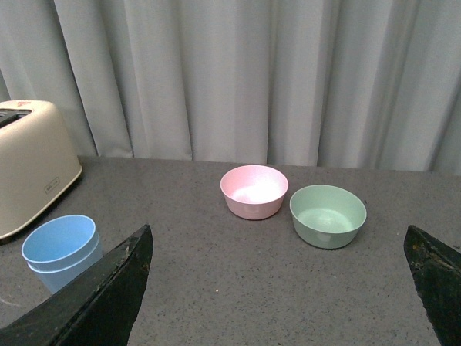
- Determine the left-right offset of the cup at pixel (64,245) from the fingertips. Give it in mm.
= left: 241
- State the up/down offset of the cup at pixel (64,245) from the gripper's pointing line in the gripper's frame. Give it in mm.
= down: 213
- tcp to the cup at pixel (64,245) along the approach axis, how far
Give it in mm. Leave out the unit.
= 206
